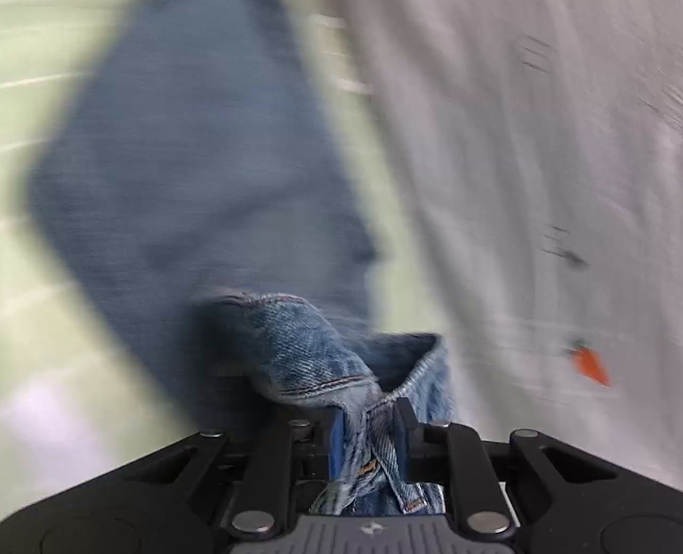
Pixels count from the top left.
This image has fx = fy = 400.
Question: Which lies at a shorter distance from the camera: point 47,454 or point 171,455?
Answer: Point 171,455

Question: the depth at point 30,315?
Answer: About 12.0 cm

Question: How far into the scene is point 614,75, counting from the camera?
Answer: About 27.1 cm

